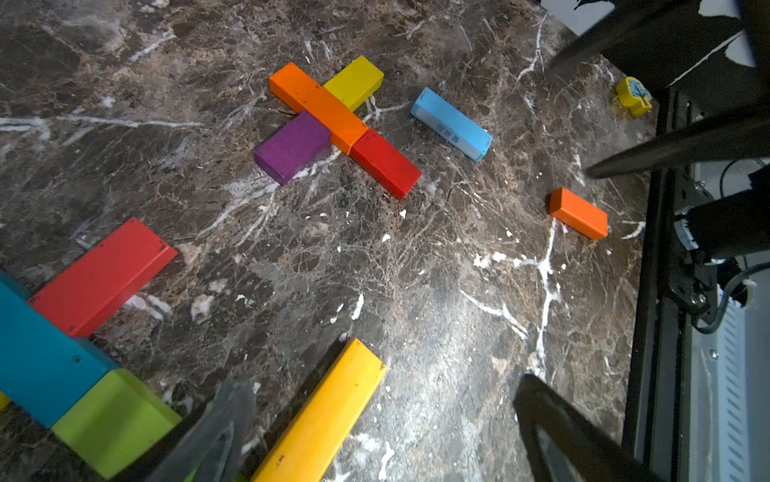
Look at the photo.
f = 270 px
The side-to-side move that centers the gripper on the yellow block near (298, 460) is 1.8 inches to the left.
Measured at the fingertips, my distance to the red block near (86, 293) is 6.7 inches.
The blue block near (434, 111) has a depth from the camera of 10.7 inches.
Expressed in the hand's own frame, the displacement to the purple block near (298, 143) is 2.5 inches to the left, 2.0 inches up and 6.4 inches forward.
Relative to the end effector, the blue block near (434, 111) falls on the right.
Ignoring sideways offset, the yellow block near (298, 460) is ahead of the fingertips along the approach axis by 0.7 inches.
Seen from the wrist camera, the blue block near (434, 111) sits off the gripper axis vertically, at 2.7 inches up.
